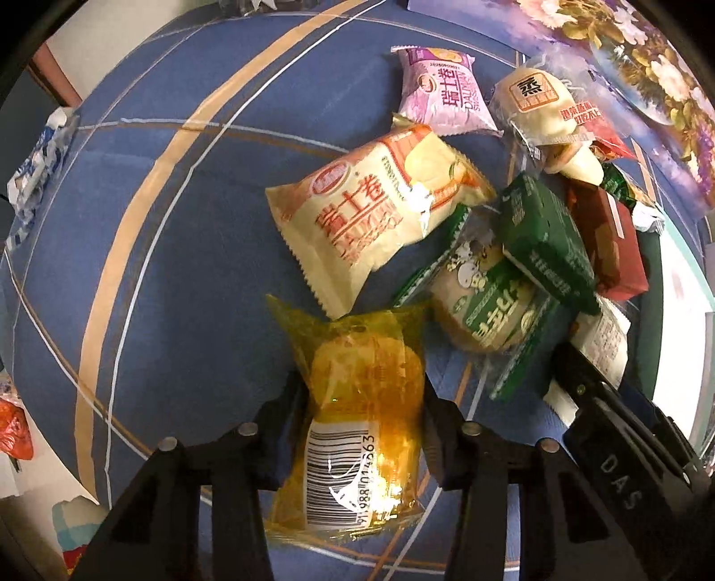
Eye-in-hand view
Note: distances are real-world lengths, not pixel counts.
### Say how far the point at <456, 302> is from the point at <134, 395>. Tell me briefly.
Around 18.0 centimeters, point to point.

### What's the camera depth reading for the point at <264, 426>? Tell me briefly.
7.2 centimeters, roughly.

### The point at <456, 302>: less than 20 centimeters from camera?
Yes

### How far off is the point at <264, 426> from the point at <212, 329>? Tell me briefly.
Roughly 7.2 centimeters.

### Where along the depth axis is the point at <456, 518>, counting from the camera? Tell me briefly.
Close to 11.0 centimeters.

### How far is the point at <212, 329> from where the picture was taken? Tell me briefly.
Around 12.3 centimeters.

### What's the depth to the point at <147, 352>? Tell me briefly.
Its depth is about 12.0 centimeters.

### If I'm looking through this camera, how far away is the point at <123, 250>? Tell me briefly.
That's 12.8 centimeters.

